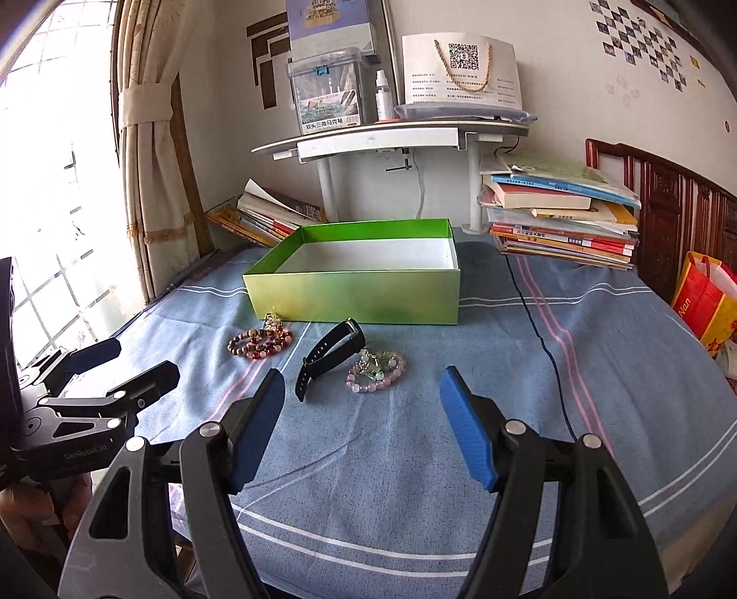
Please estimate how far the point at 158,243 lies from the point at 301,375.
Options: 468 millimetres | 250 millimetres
468 millimetres

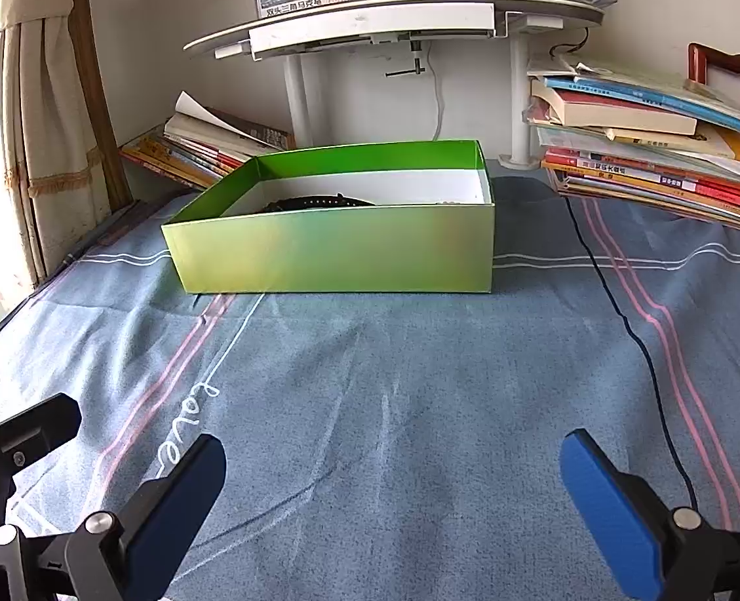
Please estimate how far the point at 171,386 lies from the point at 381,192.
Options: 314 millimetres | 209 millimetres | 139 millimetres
314 millimetres

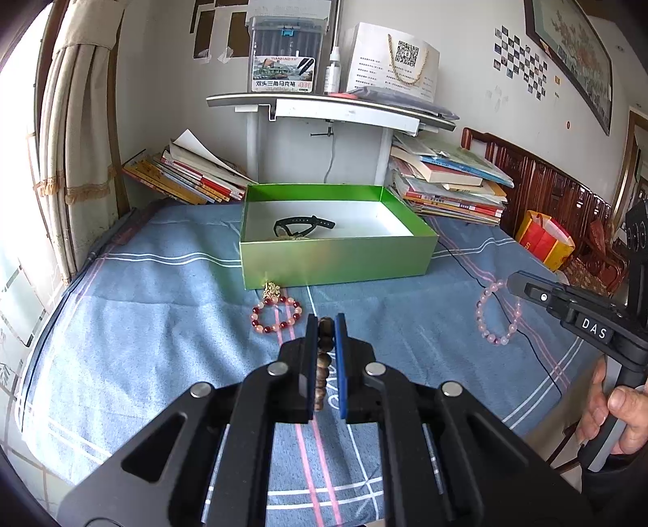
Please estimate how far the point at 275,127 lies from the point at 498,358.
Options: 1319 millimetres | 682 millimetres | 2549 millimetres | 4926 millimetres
682 millimetres

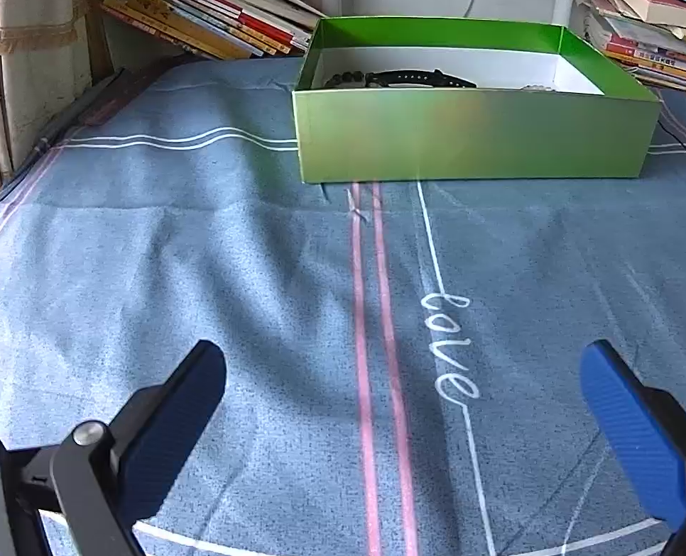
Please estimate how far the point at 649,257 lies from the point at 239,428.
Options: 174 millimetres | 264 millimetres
264 millimetres

